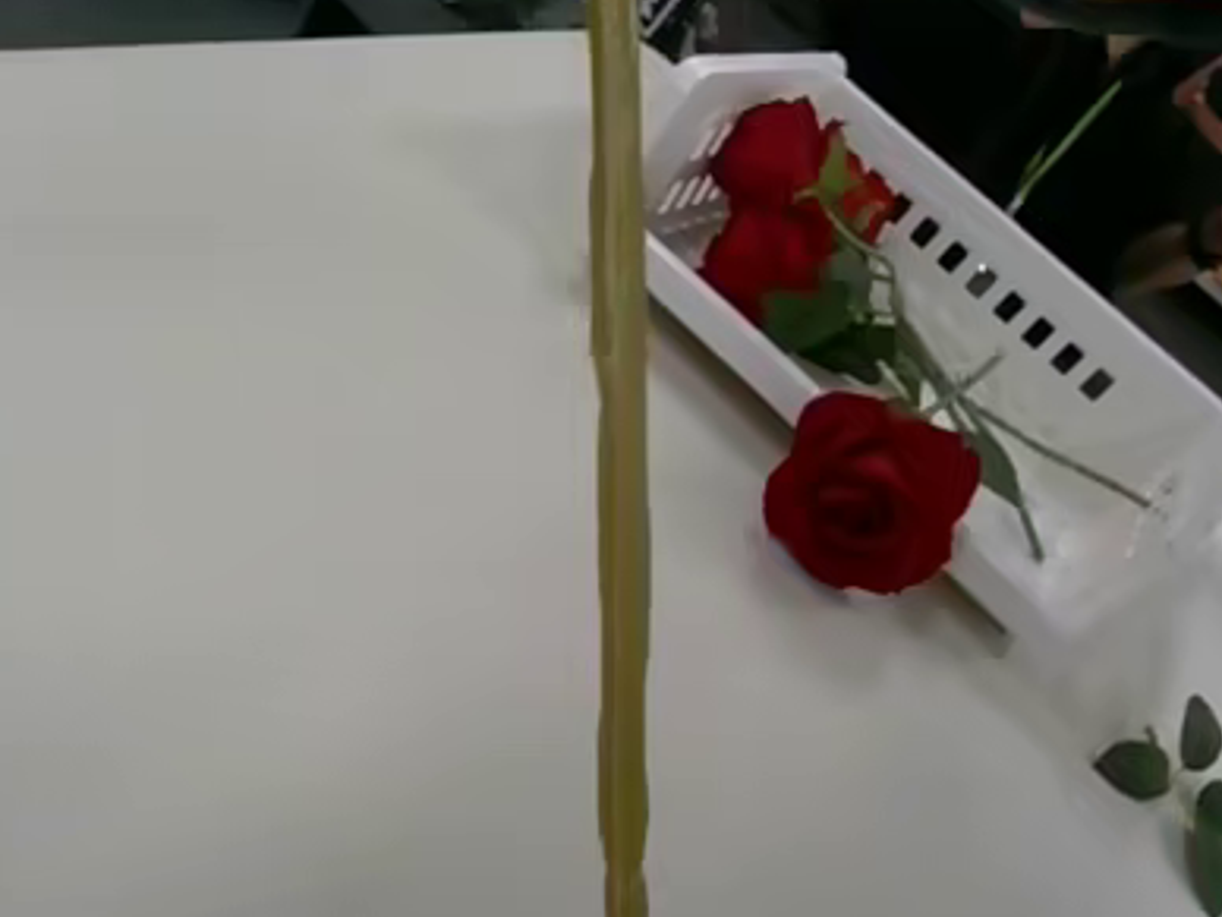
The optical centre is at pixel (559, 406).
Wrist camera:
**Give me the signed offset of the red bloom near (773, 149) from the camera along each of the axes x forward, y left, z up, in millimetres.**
709, -122, 148

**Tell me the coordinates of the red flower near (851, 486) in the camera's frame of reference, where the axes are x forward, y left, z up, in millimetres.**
555, -131, -36

